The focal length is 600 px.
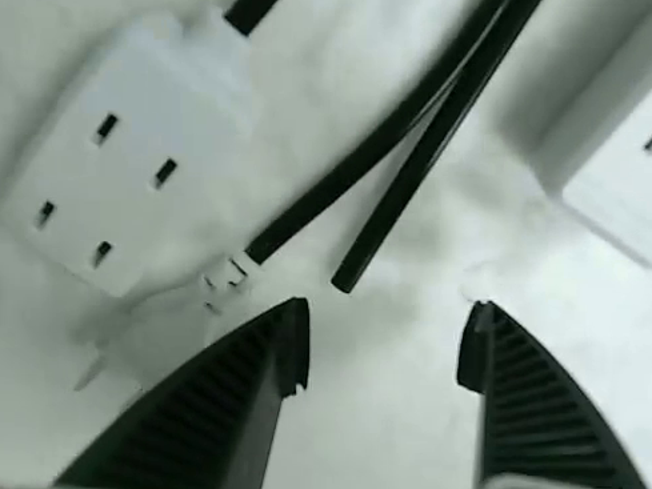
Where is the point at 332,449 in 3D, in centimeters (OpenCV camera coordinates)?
(0.2, 5.3, 15.7)

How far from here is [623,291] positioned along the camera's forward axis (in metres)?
0.13

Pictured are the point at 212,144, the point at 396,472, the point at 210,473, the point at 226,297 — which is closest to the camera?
the point at 210,473

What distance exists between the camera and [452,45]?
111mm

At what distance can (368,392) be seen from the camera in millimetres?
148

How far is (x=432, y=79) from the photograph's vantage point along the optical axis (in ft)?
0.37

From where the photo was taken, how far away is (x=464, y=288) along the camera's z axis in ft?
0.44

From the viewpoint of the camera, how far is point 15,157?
0.12m

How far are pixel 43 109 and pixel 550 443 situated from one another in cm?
10.9

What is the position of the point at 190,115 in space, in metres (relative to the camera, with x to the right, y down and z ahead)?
(-0.024, -0.023, 0.106)

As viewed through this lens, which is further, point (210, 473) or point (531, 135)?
point (531, 135)

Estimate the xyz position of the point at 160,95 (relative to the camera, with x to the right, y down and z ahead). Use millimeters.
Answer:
(-28, -26, 105)

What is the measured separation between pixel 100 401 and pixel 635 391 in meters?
0.13

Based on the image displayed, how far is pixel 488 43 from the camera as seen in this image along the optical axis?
0.11 m

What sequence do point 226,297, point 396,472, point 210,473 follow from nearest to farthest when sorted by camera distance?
point 210,473 → point 226,297 → point 396,472

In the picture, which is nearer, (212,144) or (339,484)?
(212,144)

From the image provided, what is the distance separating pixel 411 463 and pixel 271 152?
3.55 inches

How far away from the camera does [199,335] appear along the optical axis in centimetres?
13.9

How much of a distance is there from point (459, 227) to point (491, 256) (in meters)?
0.01

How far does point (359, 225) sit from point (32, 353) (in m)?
0.09

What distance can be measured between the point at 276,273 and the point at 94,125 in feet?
0.16

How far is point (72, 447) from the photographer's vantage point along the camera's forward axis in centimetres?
16.0
